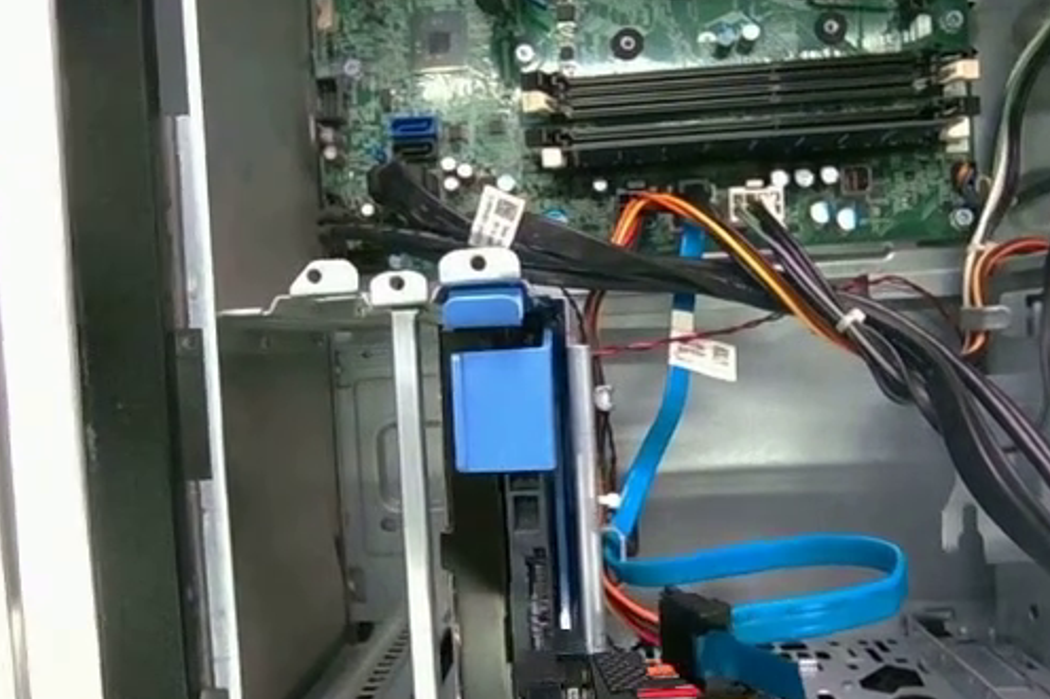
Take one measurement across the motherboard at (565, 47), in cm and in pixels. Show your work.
True size ~ 24.6 cm
Edge pixels: (314, 47), (970, 47)
Size in the image = 970 - 314 = 656 px
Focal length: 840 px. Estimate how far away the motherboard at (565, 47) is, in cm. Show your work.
Distance = focal length * true size / size in the image = 840 * 24.6 / 656 = 31.5 cm
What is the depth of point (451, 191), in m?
0.316
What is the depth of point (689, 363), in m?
0.270
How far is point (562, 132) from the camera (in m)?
0.306
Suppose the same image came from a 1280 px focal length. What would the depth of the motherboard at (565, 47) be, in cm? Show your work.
Distance = focal length * true size / size in the image = 1280 * 24.6 / 656 = 48.0 cm
